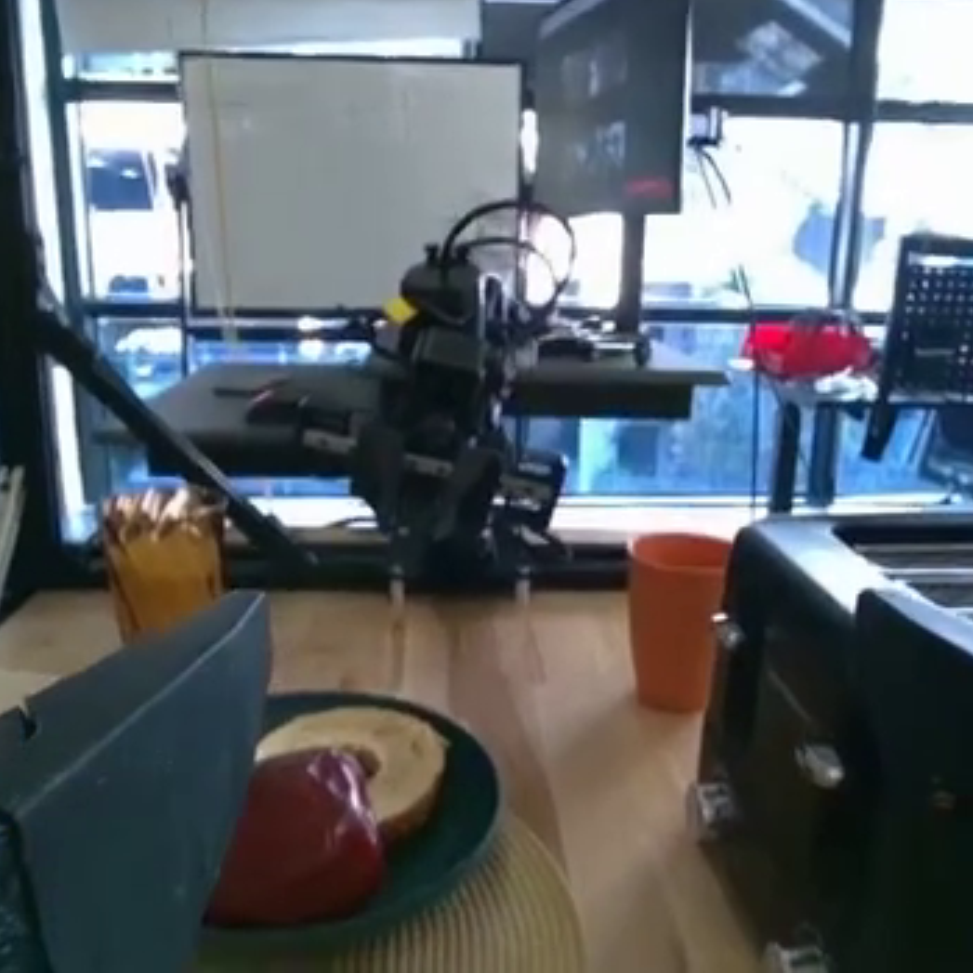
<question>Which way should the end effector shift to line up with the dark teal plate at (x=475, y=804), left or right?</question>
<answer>left</answer>
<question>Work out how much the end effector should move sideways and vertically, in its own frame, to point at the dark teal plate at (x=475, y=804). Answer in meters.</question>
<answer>left: 0.016, then down: 0.261</answer>
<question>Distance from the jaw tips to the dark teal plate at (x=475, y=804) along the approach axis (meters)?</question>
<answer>0.275</answer>
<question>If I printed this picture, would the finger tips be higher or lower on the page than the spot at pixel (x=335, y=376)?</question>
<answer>lower</answer>
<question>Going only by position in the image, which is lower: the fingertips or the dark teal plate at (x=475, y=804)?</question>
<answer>the dark teal plate at (x=475, y=804)</answer>
